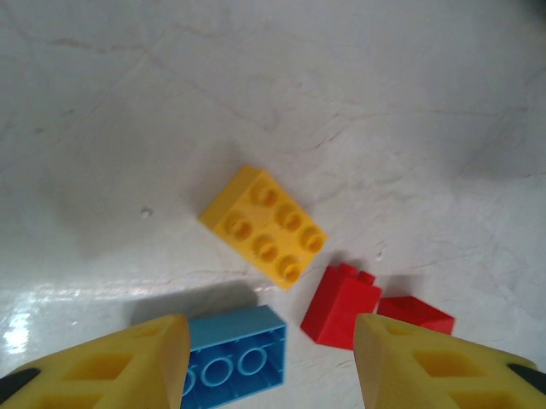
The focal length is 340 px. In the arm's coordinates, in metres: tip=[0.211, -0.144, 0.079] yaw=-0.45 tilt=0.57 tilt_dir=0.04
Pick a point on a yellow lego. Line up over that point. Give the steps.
Yellow lego: pixel (254, 216)
Spot straight below the gripper: (198, 261)
Offset right in the image ≈ 0.017 m
Offset up in the image ≈ 0.022 m
Image right, in the arm's axes = (cos(yaw), sin(yaw)) = (cos(-0.45), sin(-0.45)) = (0.900, -0.435)
Image up, in the arm's axes = (-sin(yaw), cos(yaw)) = (0.435, 0.900)
Move = offset right × image right + offset up × image up = 0.017 × (0.900, -0.435) + 0.022 × (0.435, 0.900) = (0.025, 0.012) m
Goal = tip + move = (0.211, -0.144) + (0.025, 0.012) = (0.236, -0.132) m
Distance to move = √(0.025² + 0.012²) = 0.028 m
Lined up to begin with (within 0.02 m)? 0.028 ≥ 0.02, so no
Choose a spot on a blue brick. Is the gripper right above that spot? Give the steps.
Blue brick: pixel (237, 347)
Spot straight below the gripper: (198, 261)
Offset right in the image ≈ 0.008 m
Offset up in the image ≈ -0.034 m
Image right, in the arm's axes = (cos(yaw), sin(yaw)) = (cos(-0.45), sin(-0.45)) = (0.900, -0.435)
Image up, in the arm's axes = (-sin(yaw), cos(yaw)) = (0.435, 0.900)
Move = offset right × image right + offset up × image up = 0.008 × (0.900, -0.435) + (-0.034) × (0.435, 0.900) = (-0.008, -0.034) m
Goal = tip + move = (0.211, -0.144) + (-0.008, -0.034) = (0.203, -0.178) m
Distance to move = √((-0.008)² + (-0.034)²) = 0.035 m
Lined up (within 0.02 m)? 0.035 ≥ 0.02, so no
